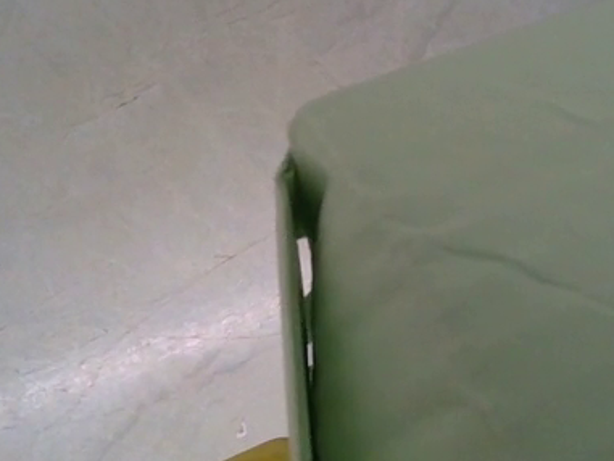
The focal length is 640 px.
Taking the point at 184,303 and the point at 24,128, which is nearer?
the point at 24,128

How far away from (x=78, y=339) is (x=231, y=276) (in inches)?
2.74

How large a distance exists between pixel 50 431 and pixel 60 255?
0.080 m

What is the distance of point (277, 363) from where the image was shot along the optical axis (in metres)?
0.311

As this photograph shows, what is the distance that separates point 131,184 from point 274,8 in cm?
9.2

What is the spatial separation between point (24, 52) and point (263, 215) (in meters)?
0.114

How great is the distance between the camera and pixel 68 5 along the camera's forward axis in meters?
0.225

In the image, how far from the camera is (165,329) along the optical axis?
0.280 meters

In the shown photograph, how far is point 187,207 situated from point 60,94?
0.066m

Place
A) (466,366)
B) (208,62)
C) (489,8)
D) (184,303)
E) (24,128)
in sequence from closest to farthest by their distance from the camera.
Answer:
(466,366) → (24,128) → (208,62) → (184,303) → (489,8)

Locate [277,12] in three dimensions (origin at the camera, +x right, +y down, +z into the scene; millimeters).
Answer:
(-12, -89, 258)

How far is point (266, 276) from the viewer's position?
0.294 m

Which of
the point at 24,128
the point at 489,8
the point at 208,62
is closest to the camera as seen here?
the point at 24,128

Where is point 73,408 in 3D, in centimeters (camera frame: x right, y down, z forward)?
(-10.1, 7.7, 27.3)

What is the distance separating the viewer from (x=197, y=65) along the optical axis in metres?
0.251

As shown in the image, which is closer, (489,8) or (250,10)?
(250,10)

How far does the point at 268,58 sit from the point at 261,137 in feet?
0.108

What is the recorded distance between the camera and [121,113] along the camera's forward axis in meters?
0.245

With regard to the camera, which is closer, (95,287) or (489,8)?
(95,287)

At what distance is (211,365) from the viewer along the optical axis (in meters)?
0.296

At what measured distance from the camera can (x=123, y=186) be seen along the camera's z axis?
0.831 feet

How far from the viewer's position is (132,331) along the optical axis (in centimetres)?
27.4

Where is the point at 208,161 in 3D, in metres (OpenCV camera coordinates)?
(-0.041, -0.028, 0.265)
